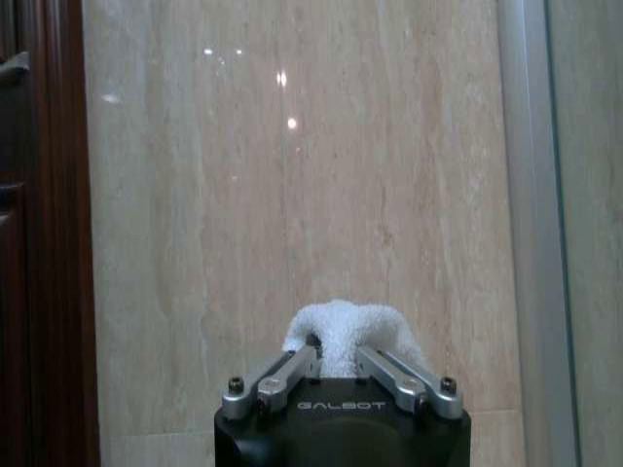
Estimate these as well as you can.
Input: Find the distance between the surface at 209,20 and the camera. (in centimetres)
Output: 38.6 centimetres
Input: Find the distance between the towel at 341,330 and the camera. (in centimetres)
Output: 17.2 centimetres
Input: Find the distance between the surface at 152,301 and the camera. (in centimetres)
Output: 38.4 centimetres
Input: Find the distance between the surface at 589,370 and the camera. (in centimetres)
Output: 35.8 centimetres
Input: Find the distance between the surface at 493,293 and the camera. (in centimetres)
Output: 36.5 centimetres
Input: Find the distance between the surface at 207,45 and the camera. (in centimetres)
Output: 38.6 centimetres
